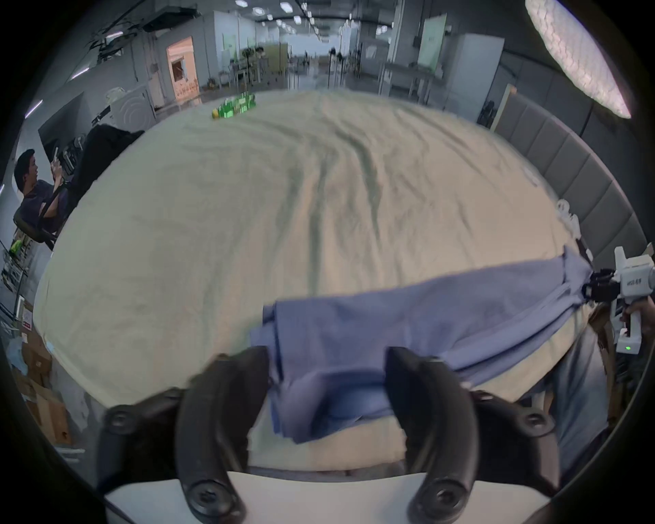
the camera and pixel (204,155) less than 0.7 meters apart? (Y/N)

Y

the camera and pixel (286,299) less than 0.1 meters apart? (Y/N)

N

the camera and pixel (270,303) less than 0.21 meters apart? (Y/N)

Y

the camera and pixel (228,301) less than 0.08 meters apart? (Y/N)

N

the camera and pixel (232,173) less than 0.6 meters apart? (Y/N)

Y

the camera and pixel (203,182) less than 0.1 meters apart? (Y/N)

N

